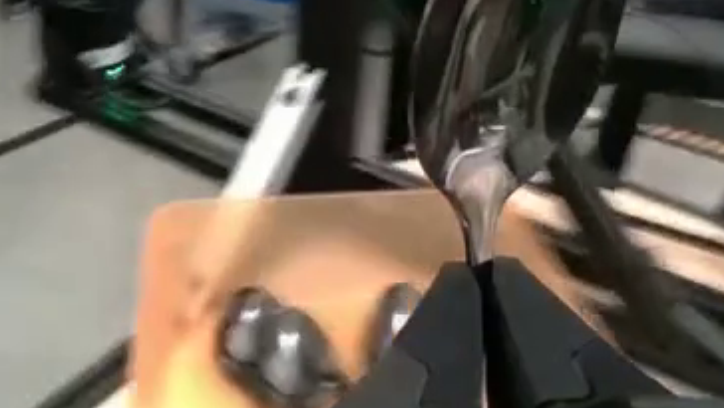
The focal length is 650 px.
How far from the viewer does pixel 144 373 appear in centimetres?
27.3

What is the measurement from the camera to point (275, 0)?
80.31 inches

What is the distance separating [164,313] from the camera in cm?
30.2

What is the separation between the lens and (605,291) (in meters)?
0.344

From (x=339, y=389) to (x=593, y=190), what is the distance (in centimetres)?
16.0

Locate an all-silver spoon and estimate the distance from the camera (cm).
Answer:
[522, 2], 10.0 cm

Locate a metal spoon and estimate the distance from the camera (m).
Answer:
[476, 227], 0.103 m

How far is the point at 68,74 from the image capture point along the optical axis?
0.506 m

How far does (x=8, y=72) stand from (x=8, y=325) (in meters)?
1.284

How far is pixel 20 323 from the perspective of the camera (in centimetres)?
132.2

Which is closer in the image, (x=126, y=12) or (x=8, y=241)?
(x=126, y=12)

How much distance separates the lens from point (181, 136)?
483mm

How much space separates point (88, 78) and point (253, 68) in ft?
6.332

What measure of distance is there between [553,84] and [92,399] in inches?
10.87

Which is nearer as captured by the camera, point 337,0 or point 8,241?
point 337,0

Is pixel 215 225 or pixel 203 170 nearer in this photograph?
pixel 215 225

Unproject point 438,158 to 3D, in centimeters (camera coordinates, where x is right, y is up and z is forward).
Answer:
(1.2, 0.7, 10.2)

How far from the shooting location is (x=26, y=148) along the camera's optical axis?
6.126 ft

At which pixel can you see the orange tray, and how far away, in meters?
(215, 269), 0.340 meters

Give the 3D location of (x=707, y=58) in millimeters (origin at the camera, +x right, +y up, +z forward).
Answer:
(341, 143, 610)
